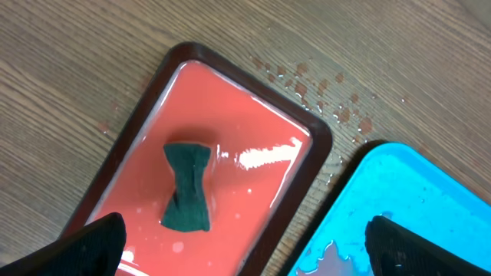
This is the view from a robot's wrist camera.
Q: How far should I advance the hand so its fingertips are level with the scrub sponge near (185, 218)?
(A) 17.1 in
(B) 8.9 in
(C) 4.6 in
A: C
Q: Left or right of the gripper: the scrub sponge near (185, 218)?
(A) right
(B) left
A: B
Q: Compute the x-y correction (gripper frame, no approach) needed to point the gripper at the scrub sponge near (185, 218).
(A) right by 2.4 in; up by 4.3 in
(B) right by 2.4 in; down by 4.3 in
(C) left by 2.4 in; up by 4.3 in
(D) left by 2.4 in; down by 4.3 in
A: D
